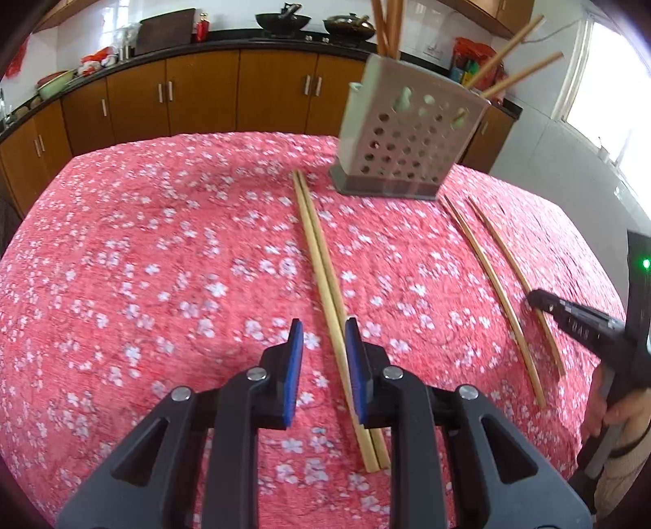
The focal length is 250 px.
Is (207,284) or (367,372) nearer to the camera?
(367,372)

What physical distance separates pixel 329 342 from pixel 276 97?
1.307m

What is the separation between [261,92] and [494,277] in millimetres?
1293

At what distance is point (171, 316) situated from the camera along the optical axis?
136 millimetres

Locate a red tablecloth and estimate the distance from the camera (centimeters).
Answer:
(162, 243), 16.8 centimeters

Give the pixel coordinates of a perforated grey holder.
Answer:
(407, 139)

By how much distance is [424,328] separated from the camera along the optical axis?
0.164m

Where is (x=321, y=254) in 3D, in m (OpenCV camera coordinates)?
(-0.002, -0.008, 0.186)

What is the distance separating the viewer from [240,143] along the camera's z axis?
283mm

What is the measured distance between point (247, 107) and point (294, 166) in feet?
3.685

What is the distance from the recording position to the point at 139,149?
25.4cm

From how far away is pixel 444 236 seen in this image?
9.42 inches

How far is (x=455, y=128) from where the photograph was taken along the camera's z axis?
0.653 feet

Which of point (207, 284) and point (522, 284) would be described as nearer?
point (207, 284)

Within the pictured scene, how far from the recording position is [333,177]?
10.37 inches

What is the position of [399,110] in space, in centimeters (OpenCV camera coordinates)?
(6.5, -13.4, 17.9)

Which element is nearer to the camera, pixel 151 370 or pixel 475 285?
pixel 151 370

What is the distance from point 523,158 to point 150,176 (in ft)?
6.997

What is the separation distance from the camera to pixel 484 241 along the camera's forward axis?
253 mm
